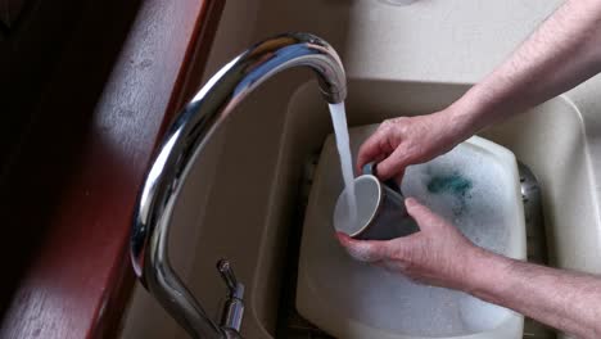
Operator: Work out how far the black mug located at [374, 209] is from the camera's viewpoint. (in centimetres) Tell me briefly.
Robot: Roughly 110.2 cm from the viewpoint.
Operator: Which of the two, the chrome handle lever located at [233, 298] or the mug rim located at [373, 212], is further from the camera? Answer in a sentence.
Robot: The mug rim, it's more distant.
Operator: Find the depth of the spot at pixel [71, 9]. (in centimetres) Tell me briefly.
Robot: Somewhere near 107.9 cm.
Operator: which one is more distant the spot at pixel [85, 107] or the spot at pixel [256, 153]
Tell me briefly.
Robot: Looks like the spot at pixel [256, 153].
